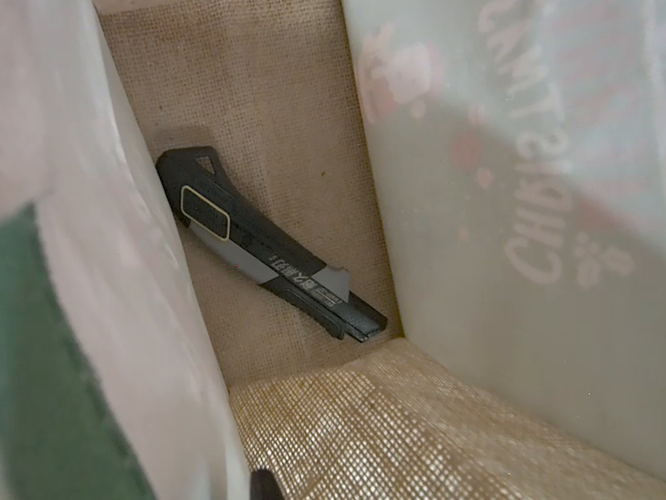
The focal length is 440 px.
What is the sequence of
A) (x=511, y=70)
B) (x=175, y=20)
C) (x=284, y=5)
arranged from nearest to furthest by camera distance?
1. (x=511, y=70)
2. (x=175, y=20)
3. (x=284, y=5)

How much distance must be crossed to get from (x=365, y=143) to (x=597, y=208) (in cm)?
12.4

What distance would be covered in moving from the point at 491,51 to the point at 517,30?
13mm

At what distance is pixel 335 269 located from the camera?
0.268 metres

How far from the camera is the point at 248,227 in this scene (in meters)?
0.236

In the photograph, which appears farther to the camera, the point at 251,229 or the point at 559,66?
the point at 251,229

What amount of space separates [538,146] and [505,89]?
1.02 inches

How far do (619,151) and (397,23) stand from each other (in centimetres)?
11.4

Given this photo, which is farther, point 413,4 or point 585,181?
point 413,4

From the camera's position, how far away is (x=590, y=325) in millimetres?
198

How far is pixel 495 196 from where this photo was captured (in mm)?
220

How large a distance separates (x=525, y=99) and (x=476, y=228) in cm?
5.6

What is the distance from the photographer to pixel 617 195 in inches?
7.18

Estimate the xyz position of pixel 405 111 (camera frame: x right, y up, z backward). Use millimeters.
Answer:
(34, 68, -247)

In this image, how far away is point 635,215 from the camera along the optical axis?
0.180 m

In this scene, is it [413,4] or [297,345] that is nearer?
[413,4]

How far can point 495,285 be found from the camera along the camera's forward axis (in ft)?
0.752

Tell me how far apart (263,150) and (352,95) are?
0.062 m

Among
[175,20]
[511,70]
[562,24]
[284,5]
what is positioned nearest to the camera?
[562,24]

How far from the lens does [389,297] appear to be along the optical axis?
11.49 inches

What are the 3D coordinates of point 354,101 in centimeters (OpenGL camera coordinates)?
(0.9, 8.2, -27.2)

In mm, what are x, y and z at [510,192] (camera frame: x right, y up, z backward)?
(71, 23, -215)

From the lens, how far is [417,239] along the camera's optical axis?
0.263 meters
